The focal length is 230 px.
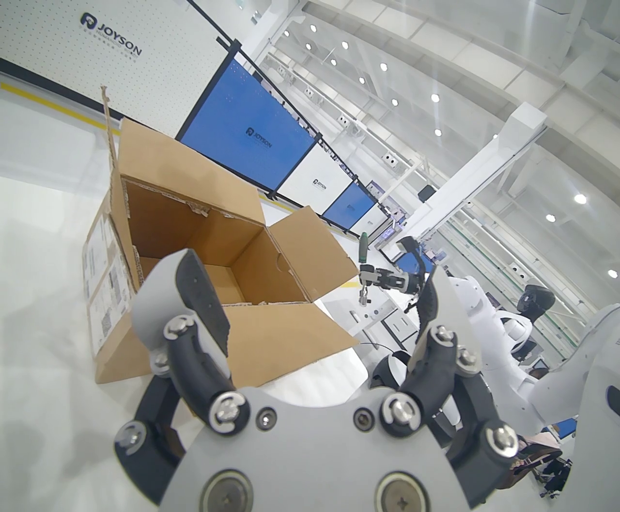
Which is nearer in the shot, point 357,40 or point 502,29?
point 502,29

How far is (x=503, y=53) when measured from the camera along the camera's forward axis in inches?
157.02

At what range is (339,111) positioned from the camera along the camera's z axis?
21.613 feet

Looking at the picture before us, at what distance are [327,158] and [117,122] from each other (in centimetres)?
254.6

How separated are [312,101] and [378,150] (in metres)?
2.365

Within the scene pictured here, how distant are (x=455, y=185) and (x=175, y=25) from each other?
5.234 metres

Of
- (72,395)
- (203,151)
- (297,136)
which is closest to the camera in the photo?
(72,395)

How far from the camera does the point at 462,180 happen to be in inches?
190.40

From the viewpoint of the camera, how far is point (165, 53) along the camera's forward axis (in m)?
1.694

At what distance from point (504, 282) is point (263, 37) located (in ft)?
30.121

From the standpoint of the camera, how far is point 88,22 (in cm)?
131.7

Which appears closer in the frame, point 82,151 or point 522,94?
point 82,151

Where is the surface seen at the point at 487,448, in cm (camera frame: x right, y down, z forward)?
(4.7, 5.4, 5.9)

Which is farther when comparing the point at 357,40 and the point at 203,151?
the point at 357,40

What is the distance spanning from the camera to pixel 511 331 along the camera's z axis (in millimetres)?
1442

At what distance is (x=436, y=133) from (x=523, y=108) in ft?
8.481

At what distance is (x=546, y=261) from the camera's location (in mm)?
5750

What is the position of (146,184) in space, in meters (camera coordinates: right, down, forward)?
(-0.268, -0.113, 0.352)

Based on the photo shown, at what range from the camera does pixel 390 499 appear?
4.6cm

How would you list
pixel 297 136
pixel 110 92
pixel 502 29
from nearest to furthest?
pixel 110 92
pixel 297 136
pixel 502 29

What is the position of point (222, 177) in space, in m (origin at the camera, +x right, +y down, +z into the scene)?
(-0.211, -0.175, 0.509)

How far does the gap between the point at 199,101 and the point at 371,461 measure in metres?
2.757

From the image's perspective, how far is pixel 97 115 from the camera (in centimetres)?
176.1
